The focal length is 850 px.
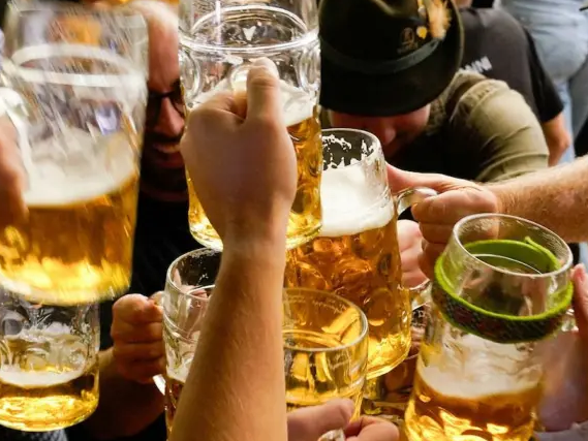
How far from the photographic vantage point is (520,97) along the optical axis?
5.95 feet

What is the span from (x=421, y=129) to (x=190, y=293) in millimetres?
1063

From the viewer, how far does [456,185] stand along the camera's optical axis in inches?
39.4

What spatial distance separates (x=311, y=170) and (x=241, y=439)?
0.87ft

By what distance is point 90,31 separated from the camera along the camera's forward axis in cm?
66

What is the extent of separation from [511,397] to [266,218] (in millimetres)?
310

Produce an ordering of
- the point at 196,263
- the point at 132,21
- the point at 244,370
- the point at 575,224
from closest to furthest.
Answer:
the point at 244,370 → the point at 132,21 → the point at 196,263 → the point at 575,224

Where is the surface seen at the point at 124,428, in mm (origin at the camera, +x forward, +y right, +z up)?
(1221, -240, -295)

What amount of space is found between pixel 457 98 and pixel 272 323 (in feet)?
4.28

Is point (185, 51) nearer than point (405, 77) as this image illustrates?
Yes

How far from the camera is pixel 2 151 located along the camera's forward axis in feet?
1.98

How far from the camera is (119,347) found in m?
1.02

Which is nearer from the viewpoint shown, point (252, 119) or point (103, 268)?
point (252, 119)

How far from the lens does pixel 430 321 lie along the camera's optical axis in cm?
79

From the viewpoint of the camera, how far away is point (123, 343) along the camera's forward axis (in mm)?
1017

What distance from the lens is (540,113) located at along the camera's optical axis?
220 centimetres

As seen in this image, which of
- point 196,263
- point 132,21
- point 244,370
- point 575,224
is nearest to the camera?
point 244,370

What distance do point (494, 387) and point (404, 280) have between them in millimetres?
240

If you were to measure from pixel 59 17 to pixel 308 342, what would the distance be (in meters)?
0.34

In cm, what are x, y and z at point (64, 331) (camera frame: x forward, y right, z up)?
(95, -25, -12)

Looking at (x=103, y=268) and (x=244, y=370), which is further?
(x=103, y=268)

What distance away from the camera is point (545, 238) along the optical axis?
77cm

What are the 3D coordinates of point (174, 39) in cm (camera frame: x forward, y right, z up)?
(160, -23, 34)
